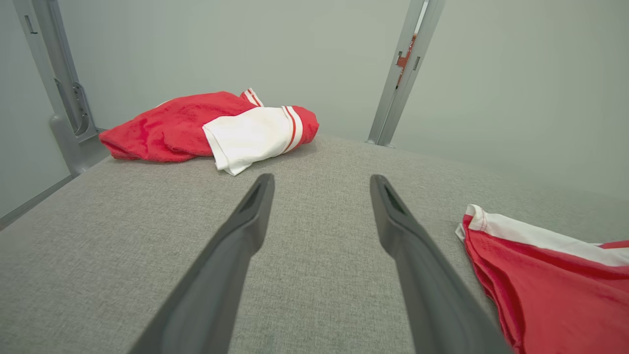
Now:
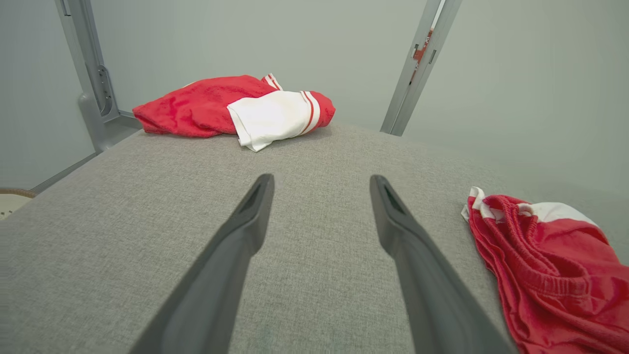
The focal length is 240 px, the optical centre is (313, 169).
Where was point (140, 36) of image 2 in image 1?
[116, 51]
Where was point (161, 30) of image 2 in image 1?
[138, 45]
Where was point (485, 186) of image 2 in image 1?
[477, 198]
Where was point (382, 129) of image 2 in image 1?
[369, 140]
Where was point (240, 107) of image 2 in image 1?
[216, 127]
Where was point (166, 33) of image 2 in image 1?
[142, 47]
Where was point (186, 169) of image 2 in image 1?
[156, 201]
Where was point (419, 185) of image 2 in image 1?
[409, 202]
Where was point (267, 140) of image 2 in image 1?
[246, 162]
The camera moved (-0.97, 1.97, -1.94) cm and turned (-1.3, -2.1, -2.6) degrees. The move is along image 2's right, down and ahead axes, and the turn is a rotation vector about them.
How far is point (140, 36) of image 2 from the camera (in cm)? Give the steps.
Same point in image 1: (116, 51)
Lens distortion: too large to triangulate
Depth by eye: about 73.4 cm
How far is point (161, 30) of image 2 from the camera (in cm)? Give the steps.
Same point in image 1: (138, 45)
Lens distortion: small
With the camera's turn undone = (138, 45) rotated by (1.3, 2.1, 2.6) degrees = (155, 34)
Disparity in x = 155 - 161 = -6 px, too small to triangulate
Depth by eye: about 71.3 cm
